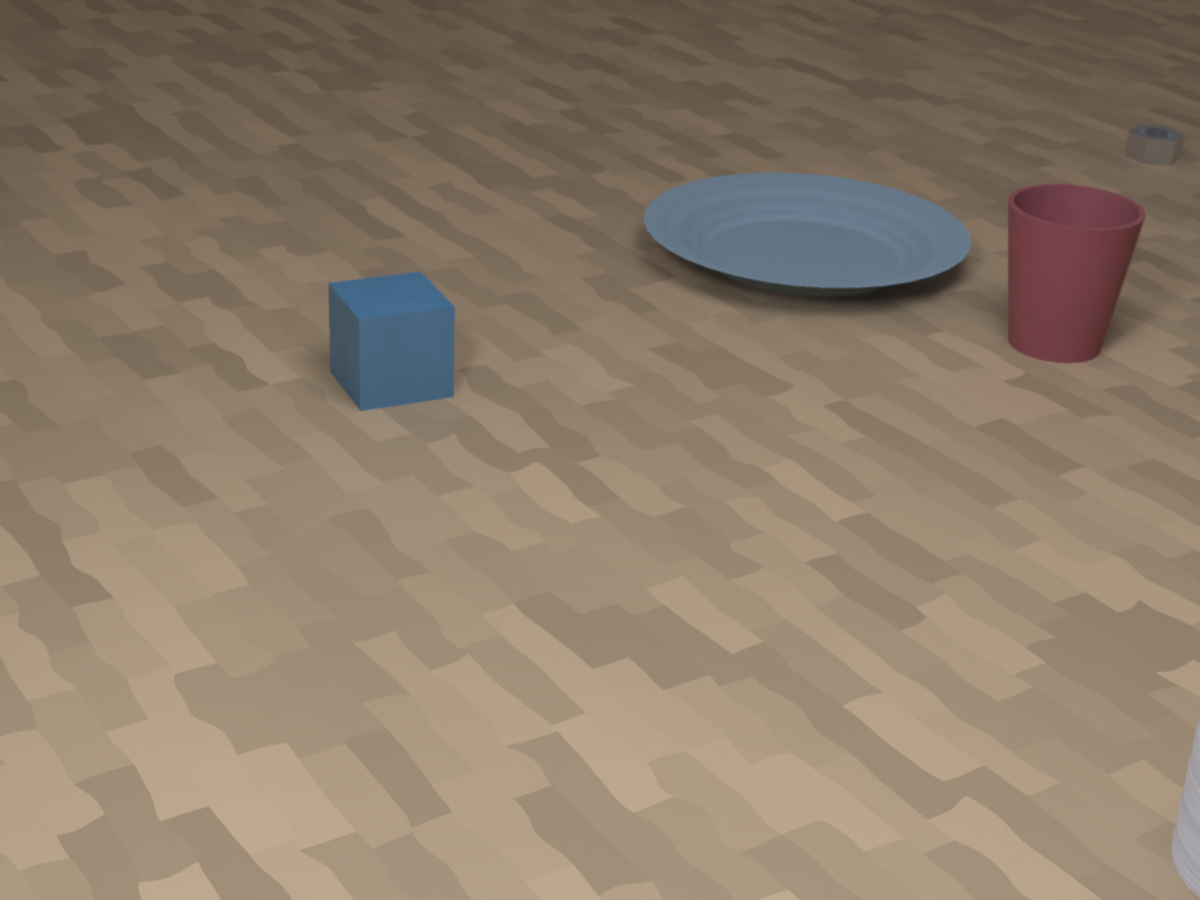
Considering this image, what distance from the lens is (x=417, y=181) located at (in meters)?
1.20

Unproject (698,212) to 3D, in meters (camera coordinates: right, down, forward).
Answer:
(0.057, -0.138, 1.140)

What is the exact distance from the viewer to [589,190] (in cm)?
120.1

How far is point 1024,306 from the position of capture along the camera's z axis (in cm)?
99.2

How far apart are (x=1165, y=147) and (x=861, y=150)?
0.654ft

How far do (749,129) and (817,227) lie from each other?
19.9 cm

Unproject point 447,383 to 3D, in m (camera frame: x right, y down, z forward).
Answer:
(-0.072, -0.031, 0.926)

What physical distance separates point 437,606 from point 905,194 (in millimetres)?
512

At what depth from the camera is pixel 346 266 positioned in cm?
107.3

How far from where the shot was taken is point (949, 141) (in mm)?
1321

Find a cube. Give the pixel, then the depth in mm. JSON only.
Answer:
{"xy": [391, 340], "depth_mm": 903}

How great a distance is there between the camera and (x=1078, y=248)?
0.96 metres

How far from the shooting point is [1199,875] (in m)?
0.62

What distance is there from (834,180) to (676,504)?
0.40m

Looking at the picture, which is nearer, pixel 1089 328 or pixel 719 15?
pixel 1089 328

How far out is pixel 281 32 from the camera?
58.76 inches

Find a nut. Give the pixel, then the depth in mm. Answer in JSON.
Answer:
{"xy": [1154, 145], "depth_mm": 1290}

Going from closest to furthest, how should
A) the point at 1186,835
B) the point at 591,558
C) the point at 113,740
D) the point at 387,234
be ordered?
1. the point at 1186,835
2. the point at 113,740
3. the point at 591,558
4. the point at 387,234

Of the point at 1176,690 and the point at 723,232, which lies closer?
the point at 1176,690
